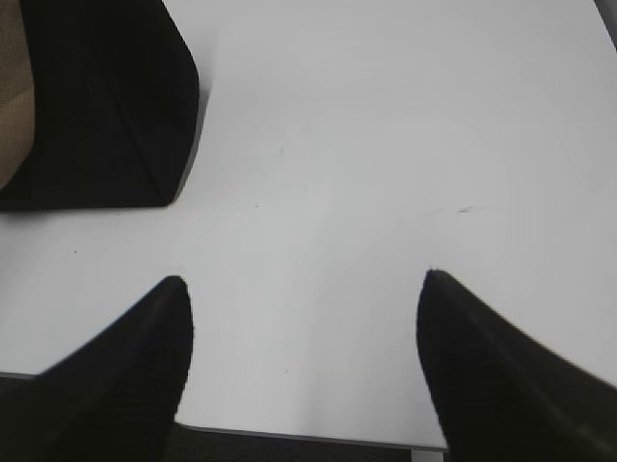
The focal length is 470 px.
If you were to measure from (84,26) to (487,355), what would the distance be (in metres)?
0.30

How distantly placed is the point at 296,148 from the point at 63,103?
0.19 meters

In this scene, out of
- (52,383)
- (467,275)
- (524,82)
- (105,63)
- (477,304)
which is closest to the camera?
(52,383)

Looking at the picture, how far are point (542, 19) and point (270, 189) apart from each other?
35.9 cm

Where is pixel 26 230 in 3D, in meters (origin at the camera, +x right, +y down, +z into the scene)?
(-0.239, 0.014, 0.401)

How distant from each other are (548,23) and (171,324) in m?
0.55

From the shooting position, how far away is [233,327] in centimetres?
34.0

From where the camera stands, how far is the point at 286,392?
312 mm

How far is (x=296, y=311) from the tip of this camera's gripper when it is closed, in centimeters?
22.7

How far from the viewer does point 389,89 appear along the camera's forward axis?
471 millimetres

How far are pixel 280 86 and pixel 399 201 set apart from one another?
0.18 meters

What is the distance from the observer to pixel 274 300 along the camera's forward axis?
1.148ft

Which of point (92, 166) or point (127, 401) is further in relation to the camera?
point (92, 166)

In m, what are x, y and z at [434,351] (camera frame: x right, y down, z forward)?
(0.028, 0.032, 0.108)

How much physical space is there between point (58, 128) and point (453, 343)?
0.33 meters

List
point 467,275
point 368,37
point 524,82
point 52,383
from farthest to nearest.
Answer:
point 368,37, point 524,82, point 467,275, point 52,383

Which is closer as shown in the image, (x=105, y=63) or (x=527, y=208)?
(x=105, y=63)

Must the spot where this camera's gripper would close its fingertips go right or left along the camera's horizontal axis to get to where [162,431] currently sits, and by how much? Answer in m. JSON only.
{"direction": "left", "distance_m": 0.030}

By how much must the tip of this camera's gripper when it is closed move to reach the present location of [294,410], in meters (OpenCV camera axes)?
(-0.009, 0.101, 0.185)

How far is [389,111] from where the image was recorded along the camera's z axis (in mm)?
454

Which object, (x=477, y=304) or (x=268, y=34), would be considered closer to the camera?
(x=477, y=304)

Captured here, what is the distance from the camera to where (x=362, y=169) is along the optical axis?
41.5 centimetres

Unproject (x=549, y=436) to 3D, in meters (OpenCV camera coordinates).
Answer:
(0.031, 0.029, 0.062)

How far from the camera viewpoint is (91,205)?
396 mm

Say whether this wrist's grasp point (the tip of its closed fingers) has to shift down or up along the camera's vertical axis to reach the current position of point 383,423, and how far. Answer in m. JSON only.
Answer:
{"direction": "down", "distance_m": 0.106}

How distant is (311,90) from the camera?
1.564 feet

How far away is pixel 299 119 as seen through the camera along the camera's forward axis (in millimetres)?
455
